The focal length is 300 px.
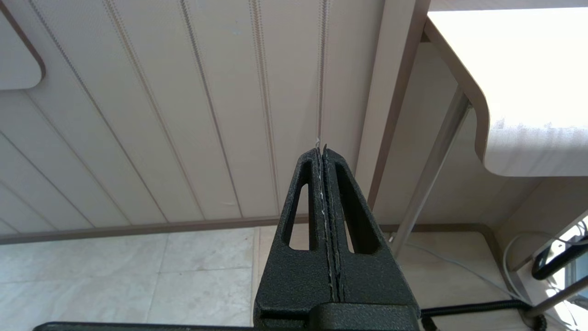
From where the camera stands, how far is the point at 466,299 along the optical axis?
2.866ft

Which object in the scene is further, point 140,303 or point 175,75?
point 140,303

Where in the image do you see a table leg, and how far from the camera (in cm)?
(432, 170), 46.4 cm

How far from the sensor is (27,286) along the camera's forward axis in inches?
37.55

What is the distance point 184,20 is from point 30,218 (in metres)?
0.963

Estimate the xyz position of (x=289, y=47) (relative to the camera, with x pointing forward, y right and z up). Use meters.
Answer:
(0.582, -0.008, 0.244)

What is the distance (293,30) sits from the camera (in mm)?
557

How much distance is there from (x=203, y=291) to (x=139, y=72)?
2.102ft

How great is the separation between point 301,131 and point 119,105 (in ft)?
1.408

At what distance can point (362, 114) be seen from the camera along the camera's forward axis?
71.5 centimetres

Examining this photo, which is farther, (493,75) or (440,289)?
(440,289)

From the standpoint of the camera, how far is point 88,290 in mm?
928

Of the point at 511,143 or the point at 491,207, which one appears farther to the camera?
the point at 491,207

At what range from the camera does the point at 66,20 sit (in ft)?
1.745

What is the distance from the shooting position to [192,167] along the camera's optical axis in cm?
85.1

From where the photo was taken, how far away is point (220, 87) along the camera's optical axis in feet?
2.137

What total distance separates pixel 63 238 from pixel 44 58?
74.5 cm

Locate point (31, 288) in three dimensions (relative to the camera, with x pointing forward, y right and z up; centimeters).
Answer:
(94.8, -83.8, -37.2)
